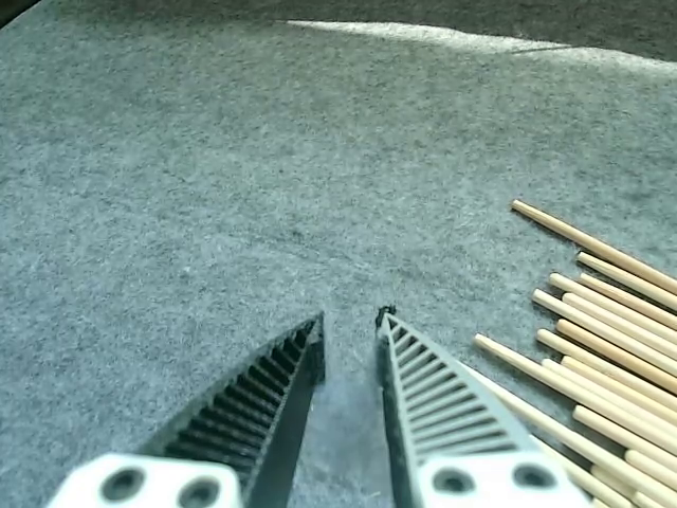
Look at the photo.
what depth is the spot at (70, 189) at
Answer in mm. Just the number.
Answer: 289
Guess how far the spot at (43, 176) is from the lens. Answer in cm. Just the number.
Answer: 29.8
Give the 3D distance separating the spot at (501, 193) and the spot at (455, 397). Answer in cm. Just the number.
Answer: 17.6
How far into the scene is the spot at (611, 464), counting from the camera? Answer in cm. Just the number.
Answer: 16.9
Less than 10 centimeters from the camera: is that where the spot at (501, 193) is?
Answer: No.
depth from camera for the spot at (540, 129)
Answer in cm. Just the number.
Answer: 27.8
